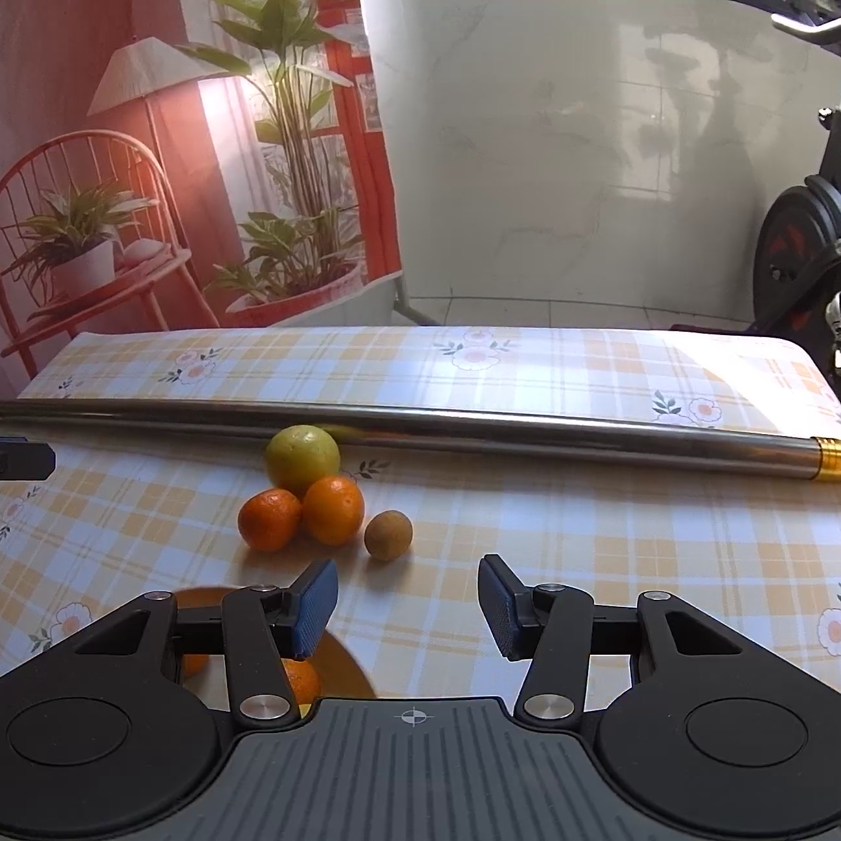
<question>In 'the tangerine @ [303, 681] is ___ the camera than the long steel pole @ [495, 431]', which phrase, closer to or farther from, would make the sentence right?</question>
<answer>closer to</answer>
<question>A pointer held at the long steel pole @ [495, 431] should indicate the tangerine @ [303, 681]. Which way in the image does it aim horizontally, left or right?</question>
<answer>left</answer>
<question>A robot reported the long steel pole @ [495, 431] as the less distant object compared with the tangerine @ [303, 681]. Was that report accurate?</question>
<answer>no</answer>
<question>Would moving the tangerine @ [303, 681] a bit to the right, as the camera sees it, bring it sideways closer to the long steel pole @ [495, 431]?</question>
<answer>yes</answer>
